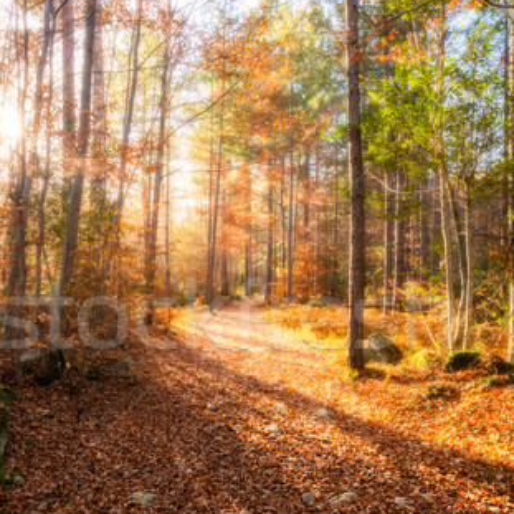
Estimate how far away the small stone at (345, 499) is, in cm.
437.7
